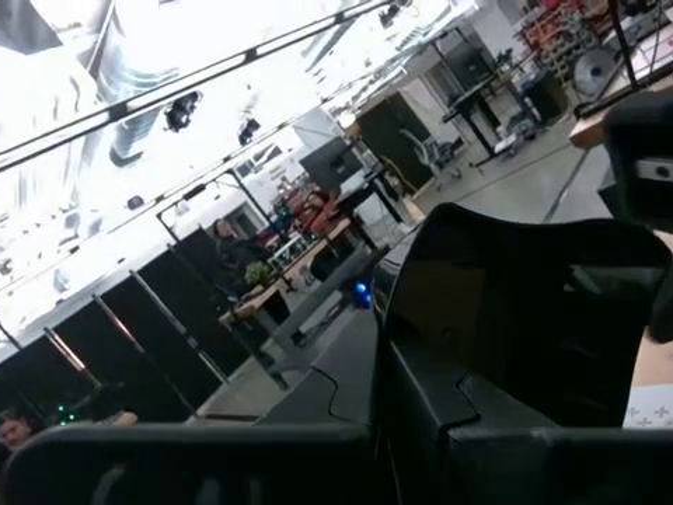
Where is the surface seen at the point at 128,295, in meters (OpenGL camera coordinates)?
(-1.794, -0.368, -3.912)

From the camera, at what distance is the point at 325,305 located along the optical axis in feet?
12.34

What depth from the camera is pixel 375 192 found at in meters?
4.29

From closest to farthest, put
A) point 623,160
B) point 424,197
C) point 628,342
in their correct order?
point 628,342 → point 623,160 → point 424,197

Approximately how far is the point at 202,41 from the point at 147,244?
184.8cm

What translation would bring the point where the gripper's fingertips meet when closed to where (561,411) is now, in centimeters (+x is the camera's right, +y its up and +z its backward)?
(5.4, -2.6, -2.1)

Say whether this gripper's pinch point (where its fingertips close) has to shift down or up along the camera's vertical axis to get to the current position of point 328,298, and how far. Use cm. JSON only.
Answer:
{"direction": "down", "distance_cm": 35.2}

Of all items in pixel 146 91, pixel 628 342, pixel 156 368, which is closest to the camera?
pixel 628 342

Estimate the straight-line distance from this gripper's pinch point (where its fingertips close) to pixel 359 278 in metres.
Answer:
3.58

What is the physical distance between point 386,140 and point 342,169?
61.6cm

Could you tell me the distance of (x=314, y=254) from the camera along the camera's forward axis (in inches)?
149.11

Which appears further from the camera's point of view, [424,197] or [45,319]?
[424,197]

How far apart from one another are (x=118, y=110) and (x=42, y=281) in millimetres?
1771

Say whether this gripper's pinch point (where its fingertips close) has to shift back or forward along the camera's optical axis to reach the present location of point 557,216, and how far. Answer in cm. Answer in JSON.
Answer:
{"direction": "forward", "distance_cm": 314.3}

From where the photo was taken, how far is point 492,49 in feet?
15.60

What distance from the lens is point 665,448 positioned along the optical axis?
35mm

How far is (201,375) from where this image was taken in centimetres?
386.4

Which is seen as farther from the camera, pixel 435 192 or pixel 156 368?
pixel 435 192

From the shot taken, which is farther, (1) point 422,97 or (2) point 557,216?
(1) point 422,97

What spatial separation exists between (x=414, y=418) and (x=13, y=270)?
4553 millimetres

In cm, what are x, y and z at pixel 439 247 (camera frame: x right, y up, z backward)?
(2.7, 0.1, -11.8)

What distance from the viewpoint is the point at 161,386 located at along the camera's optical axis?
3.75 meters

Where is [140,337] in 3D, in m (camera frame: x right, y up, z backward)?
(-1.650, -0.715, -3.825)

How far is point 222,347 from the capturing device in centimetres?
396.9

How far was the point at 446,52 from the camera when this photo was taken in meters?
4.81

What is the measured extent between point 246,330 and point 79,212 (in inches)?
74.75

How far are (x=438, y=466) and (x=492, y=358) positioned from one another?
0.243 ft
